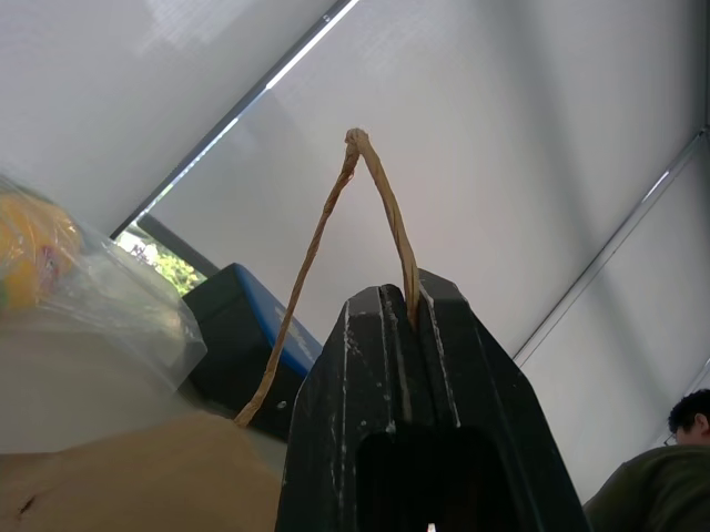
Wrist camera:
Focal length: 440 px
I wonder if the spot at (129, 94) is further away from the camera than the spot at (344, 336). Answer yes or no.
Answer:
Yes
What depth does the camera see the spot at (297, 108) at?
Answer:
82.5 cm
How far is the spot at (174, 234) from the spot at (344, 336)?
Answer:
80.2 cm
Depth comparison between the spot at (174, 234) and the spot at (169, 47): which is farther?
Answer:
The spot at (174, 234)
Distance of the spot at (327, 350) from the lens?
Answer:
7.0 cm
